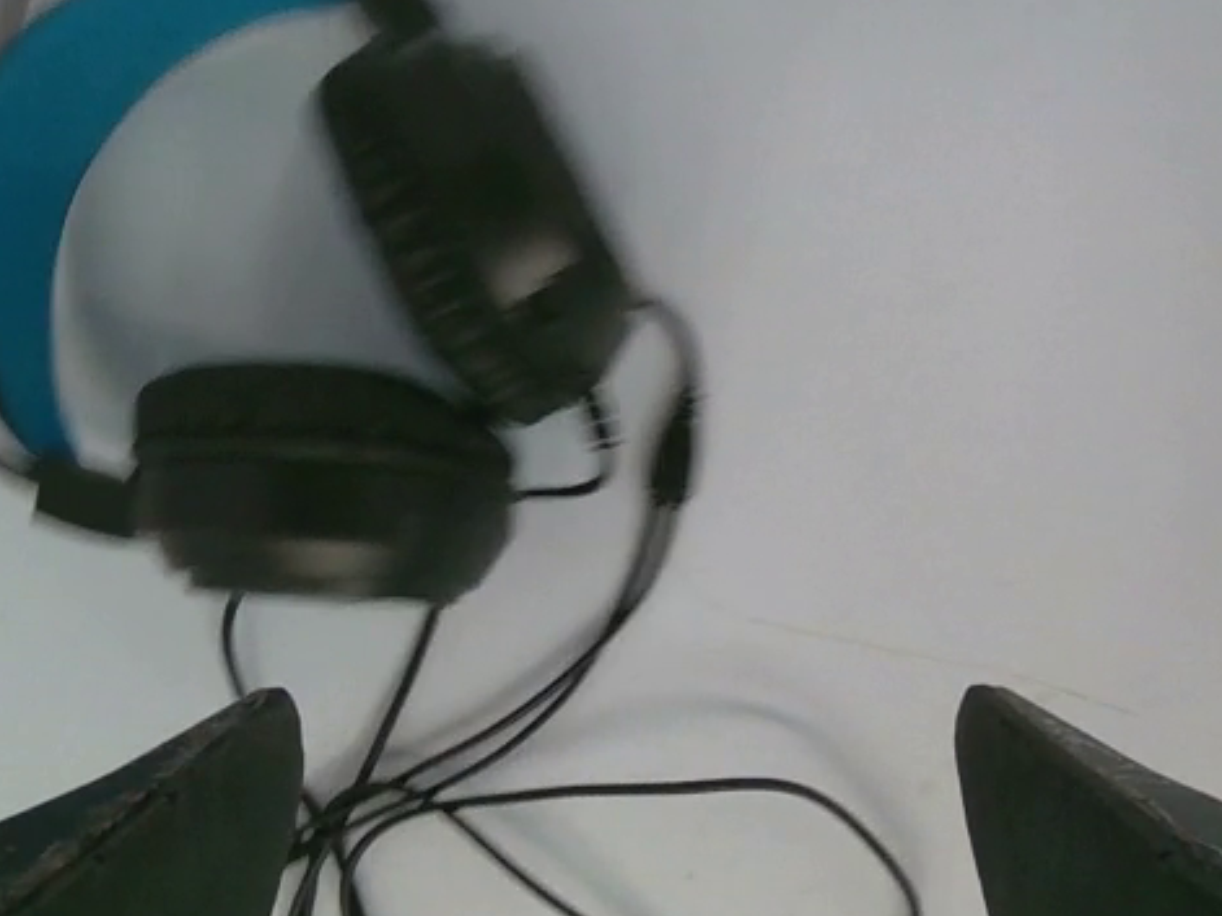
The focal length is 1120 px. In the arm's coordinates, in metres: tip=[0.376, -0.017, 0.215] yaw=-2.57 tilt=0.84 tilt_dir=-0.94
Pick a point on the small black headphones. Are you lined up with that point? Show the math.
Small black headphones: at (315, 486)
Where the gripper would land if it went straight down: (679, 610)
Gap right in the picture ≈ -0.080 m
Gap up in the picture ≈ 0.035 m
Picture right, in the arm's axes = (cos(yaw), sin(yaw)) = (cos(-2.57), sin(-2.57)) = (-0.841, -0.541)
Picture up, in the arm's axes = (-sin(yaw), cos(yaw)) = (0.541, -0.841)
Move = gap right × picture right + gap up × picture up = -0.080 × (-0.841, -0.541) + 0.035 × (0.541, -0.841) = (0.086, 0.014) m
New position = tip + move = (0.376, -0.017) + (0.086, 0.014) = (0.462, -0.003) m
Length of the move = √(0.086² + 0.014²) = 0.087 m
Lined up (within 0.02 m)? 0.087 ≥ 0.02, so no
